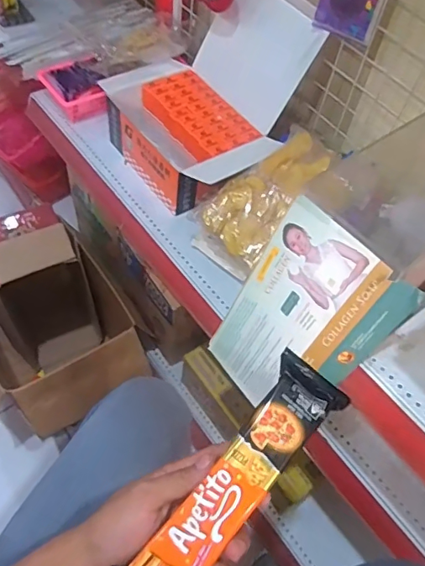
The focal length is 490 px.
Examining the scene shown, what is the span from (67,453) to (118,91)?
67.9 cm

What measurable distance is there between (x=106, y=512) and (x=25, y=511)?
8.60 inches

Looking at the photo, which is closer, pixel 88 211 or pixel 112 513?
pixel 112 513

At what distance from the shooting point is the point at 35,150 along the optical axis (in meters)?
1.177

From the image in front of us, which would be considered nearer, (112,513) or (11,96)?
(112,513)

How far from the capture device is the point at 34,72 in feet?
3.493

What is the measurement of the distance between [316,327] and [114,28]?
2.858 ft

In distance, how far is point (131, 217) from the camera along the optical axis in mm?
915

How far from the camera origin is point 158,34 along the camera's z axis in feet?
3.609

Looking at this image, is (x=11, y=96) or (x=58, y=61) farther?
(x=11, y=96)

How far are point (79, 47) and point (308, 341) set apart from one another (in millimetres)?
844

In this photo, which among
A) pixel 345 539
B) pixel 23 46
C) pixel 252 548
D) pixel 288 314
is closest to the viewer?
pixel 288 314

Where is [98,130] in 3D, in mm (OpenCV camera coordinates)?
(-234, -313, 1008)

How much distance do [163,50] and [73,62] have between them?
0.202 metres

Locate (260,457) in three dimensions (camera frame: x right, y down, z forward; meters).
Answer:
(0.033, 0.120, 0.331)

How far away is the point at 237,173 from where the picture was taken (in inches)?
31.90

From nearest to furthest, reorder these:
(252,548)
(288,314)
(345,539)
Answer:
(288,314) → (345,539) → (252,548)

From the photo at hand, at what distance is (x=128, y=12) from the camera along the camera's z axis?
1.145 meters

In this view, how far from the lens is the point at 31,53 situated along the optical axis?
3.391 feet

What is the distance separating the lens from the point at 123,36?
3.522ft

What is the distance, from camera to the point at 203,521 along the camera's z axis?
321mm

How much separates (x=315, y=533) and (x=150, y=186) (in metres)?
0.710

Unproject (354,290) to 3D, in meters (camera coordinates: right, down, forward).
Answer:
(0.143, 0.008, 0.492)
